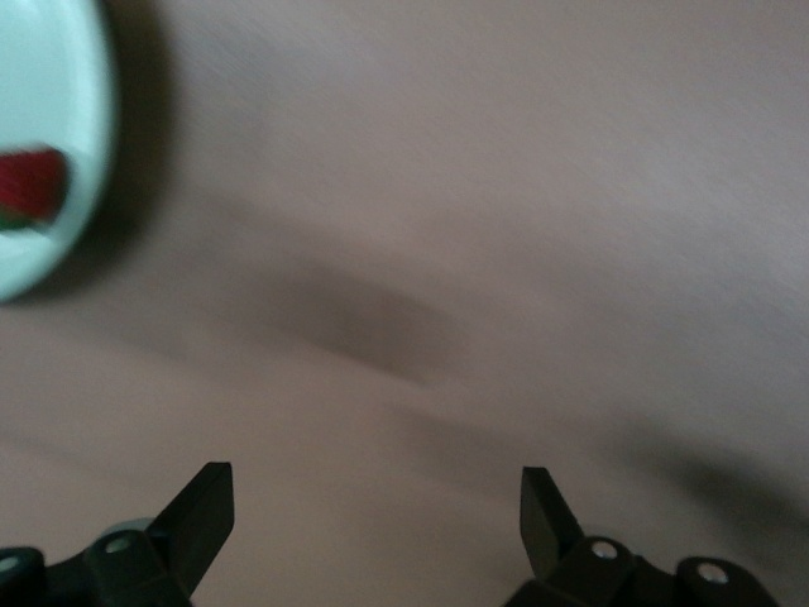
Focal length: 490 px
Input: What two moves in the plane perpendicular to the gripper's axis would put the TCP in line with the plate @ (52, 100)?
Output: left 0.133m and up 0.143m
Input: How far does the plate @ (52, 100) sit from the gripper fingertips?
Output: about 0.199m
